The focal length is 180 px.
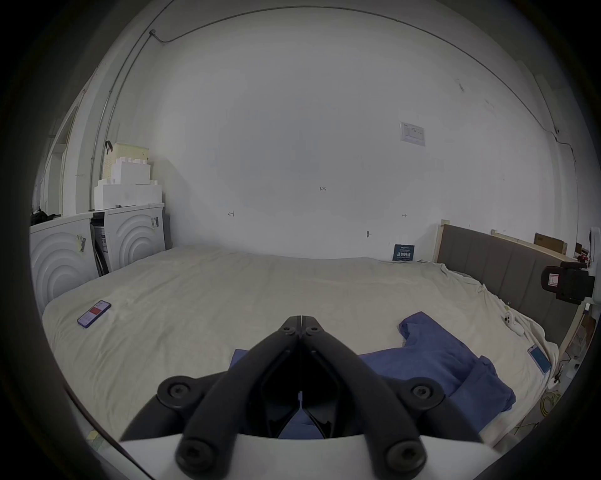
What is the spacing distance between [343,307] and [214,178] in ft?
3.905

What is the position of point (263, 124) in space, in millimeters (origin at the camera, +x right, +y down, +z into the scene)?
(-266, -811, 1049)

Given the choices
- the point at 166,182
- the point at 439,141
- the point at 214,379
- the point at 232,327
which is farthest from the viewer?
the point at 166,182

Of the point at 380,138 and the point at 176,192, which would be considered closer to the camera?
the point at 380,138

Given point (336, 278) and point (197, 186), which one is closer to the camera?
point (336, 278)

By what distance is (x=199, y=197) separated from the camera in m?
1.188

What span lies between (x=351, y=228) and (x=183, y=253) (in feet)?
3.702

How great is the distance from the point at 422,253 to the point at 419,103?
47.27 inches

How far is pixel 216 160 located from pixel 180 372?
1.284 metres

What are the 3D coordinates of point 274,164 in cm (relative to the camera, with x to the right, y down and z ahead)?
(-17.5, -50.7, 110.8)

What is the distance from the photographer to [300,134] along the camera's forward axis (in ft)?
3.450

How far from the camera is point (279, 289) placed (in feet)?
2.262

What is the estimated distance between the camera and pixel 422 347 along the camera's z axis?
1.125ft

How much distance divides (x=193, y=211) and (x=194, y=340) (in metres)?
1.134

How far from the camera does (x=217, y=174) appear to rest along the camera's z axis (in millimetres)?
1143

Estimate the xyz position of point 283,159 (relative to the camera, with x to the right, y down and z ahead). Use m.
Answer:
(-0.118, -0.540, 1.097)

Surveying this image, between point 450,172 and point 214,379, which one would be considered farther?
point 450,172

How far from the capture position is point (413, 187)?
106.7cm

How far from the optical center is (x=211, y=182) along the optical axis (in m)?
1.159

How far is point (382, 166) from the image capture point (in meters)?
1.058

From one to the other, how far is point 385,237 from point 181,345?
1.250 m

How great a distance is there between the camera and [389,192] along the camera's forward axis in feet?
3.584

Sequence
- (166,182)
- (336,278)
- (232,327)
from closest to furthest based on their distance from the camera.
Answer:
(232,327) < (336,278) < (166,182)
